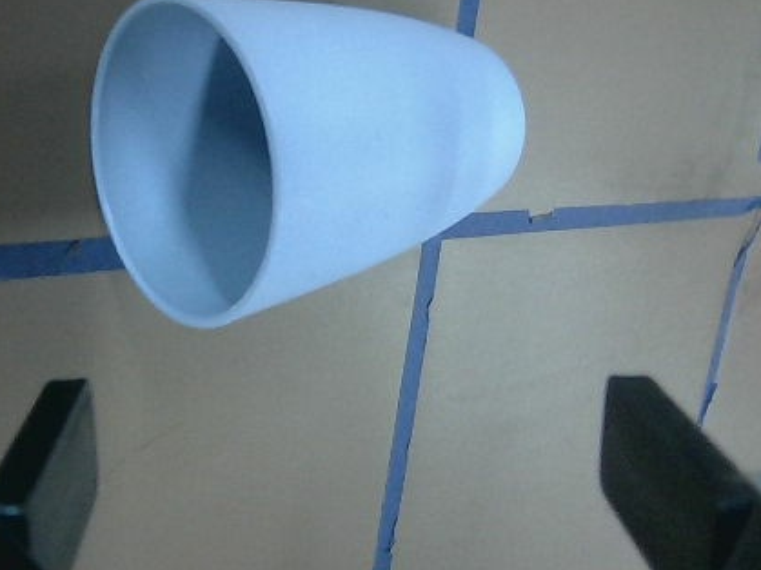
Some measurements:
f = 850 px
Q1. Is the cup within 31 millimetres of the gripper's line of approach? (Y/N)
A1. N.

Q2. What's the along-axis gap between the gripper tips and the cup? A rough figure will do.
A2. About 23 millimetres.

